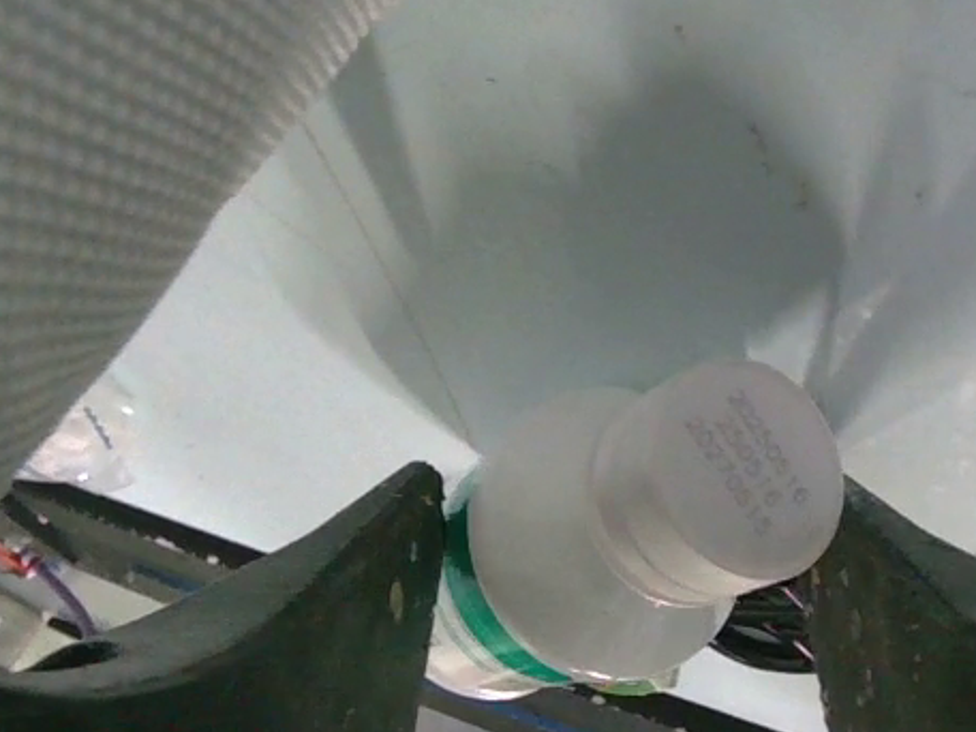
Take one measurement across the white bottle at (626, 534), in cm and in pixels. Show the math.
Physical size: about 4.1 cm
Opposite edges: (595, 390), (657, 674)
Size in pixels = sqrt((657 - 595)^2 + (674 - 390)^2) = 291 px
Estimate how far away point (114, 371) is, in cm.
24.8
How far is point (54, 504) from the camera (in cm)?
42.1
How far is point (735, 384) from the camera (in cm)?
9.9
